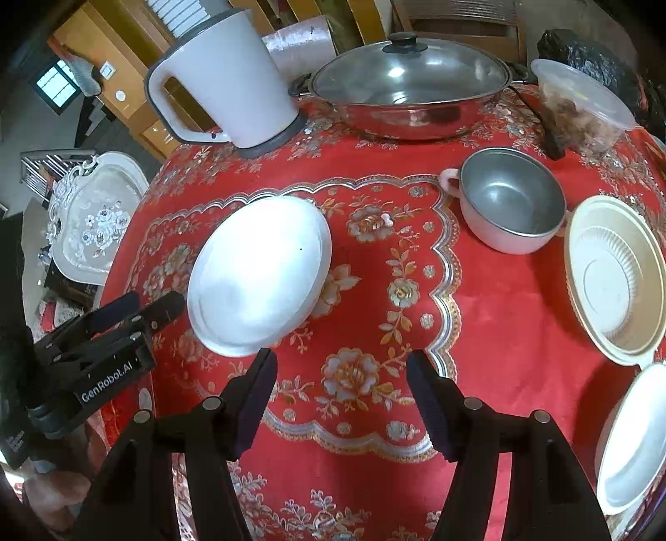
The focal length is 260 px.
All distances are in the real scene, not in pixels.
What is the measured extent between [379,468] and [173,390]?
26.1 cm

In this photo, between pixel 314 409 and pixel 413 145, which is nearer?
pixel 314 409

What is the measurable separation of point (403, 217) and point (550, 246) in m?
0.15

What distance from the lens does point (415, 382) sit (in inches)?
3.98

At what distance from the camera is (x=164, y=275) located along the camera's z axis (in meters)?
0.34

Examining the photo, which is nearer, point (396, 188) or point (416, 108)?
point (416, 108)

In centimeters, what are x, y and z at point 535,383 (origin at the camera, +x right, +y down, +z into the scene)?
(15.6, 7.8, 15.0)

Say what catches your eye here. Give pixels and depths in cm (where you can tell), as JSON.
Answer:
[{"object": "lidded steel pot", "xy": [412, 91], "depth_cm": 30.3}, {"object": "white plate", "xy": [258, 274], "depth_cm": 25.3}, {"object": "white kettle", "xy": [224, 79], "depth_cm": 23.3}, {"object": "clear plastic tub", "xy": [582, 108]}, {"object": "cream bowl", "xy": [616, 279]}, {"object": "white dish", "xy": [637, 437]}]

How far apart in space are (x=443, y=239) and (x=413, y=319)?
0.08 m

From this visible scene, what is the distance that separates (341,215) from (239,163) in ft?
0.81

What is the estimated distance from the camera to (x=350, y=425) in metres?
0.19

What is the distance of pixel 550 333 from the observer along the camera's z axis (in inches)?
6.20

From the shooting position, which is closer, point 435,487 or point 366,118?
point 435,487

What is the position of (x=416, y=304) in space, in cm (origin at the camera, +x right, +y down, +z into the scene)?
(6.4, 1.5, 20.6)

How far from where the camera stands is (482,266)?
7.79 inches

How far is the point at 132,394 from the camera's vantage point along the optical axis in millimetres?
276

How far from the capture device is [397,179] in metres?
0.26

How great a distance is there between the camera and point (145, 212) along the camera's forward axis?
47.0cm
